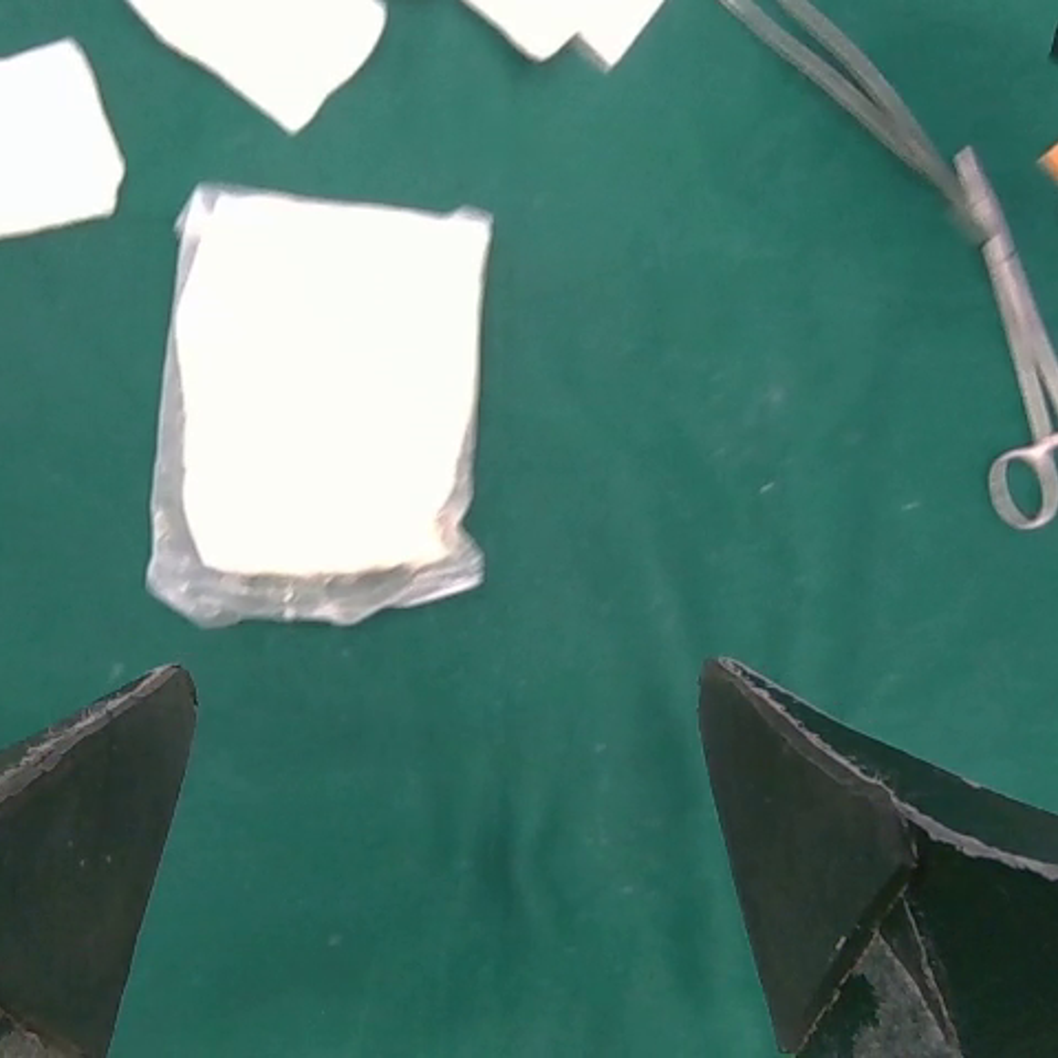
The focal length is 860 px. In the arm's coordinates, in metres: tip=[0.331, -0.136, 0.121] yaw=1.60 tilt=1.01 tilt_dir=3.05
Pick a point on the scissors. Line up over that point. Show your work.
Scissors: pixel (1045, 391)
Going straight down, the gripper lands at: (393, 675)
Offset right in the image ≈ 0.236 m
Offset up in the image ≈ 0.101 m
Image right, in the arm's axes = (cos(yaw), sin(yaw)) = (cos(1.60), sin(1.60)) = (-0.029, 1.000)
Image up, in the arm's axes = (-sin(yaw), cos(yaw)) = (-1.000, -0.029)
Move = offset right * image right + offset up * image up = 0.236 * (-0.029, 1.000) + 0.101 * (-1.000, -0.029) = (-0.108, 0.233) m
New position = tip + move = (0.331, -0.136) + (-0.108, 0.233) = (0.223, 0.097) m
Distance to move = sqrt((-0.108)^2 + 0.233^2) = 0.257 m
Lined up to begin with (within 0.02 m)? 0.257 >= 0.02, so no
